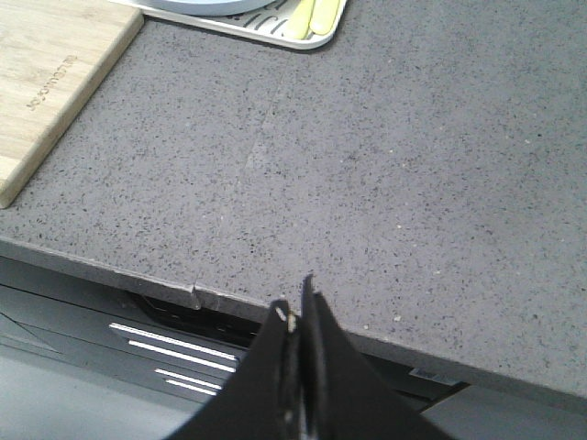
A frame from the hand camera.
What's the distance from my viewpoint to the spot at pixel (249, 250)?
33.1 cm

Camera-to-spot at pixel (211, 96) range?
41.2 cm

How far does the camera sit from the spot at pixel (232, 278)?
31.9 cm

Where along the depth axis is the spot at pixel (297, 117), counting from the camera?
40.1 cm

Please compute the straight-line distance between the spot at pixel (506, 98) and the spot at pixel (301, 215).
23.3 cm

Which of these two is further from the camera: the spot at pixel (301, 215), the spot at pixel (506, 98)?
The spot at pixel (506, 98)

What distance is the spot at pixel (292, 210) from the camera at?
35.0 cm

